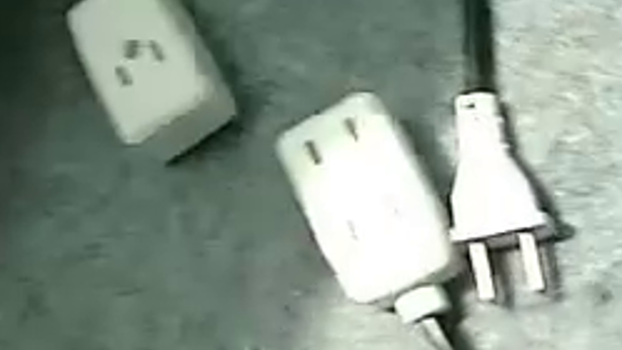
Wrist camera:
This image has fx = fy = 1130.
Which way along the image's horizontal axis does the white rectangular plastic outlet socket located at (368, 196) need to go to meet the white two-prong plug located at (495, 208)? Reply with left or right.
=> Right
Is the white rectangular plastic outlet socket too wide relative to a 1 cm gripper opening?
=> Yes
